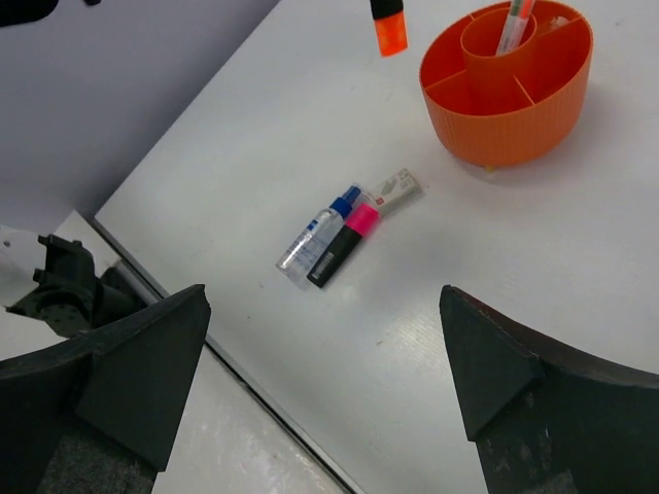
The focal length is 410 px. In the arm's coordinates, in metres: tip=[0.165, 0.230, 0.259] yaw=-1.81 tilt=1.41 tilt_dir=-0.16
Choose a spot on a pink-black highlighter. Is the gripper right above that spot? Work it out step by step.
Pink-black highlighter: at (360, 223)
Going straight down, the gripper lands at: (451, 397)
Gap right in the picture ≈ -0.071 m
Gap up in the picture ≈ 0.181 m
Picture right, in the arm's axes = (cos(yaw), sin(yaw)) = (cos(-1.81), sin(-1.81)) = (-0.237, -0.972)
Picture up, in the arm's axes = (-sin(yaw), cos(yaw)) = (0.972, -0.237)
Move = gap right × picture right + gap up × picture up = -0.071 × (-0.237, -0.972) + 0.181 × (0.972, -0.237) = (0.193, 0.026) m
New position = tip + move = (0.165, 0.230) + (0.193, 0.026) = (0.358, 0.256) m
Distance to move = √(0.193² + 0.026²) = 0.195 m
Lined up (within 0.02 m)? 0.195 ≥ 0.02, so no
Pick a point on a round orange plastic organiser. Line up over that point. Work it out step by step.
Round orange plastic organiser: at (490, 107)
Going straight down, the gripper lands at: (451, 397)
Gap right in the picture ≈ 0.082 m
Gap up in the picture ≈ 0.249 m
Picture right, in the arm's axes = (cos(yaw), sin(yaw)) = (cos(-1.81), sin(-1.81)) = (-0.237, -0.972)
Picture up, in the arm's axes = (-sin(yaw), cos(yaw)) = (0.972, -0.237)
Move = gap right × picture right + gap up × picture up = 0.082 × (-0.237, -0.972) + 0.249 × (0.972, -0.237) = (0.223, -0.139) m
New position = tip + move = (0.165, 0.230) + (0.223, -0.139) = (0.388, 0.091) m
Distance to move = √(0.223² + (-0.139)²) = 0.263 m
Lined up before the move (within 0.02 m)? 0.263 ≥ 0.02, so no
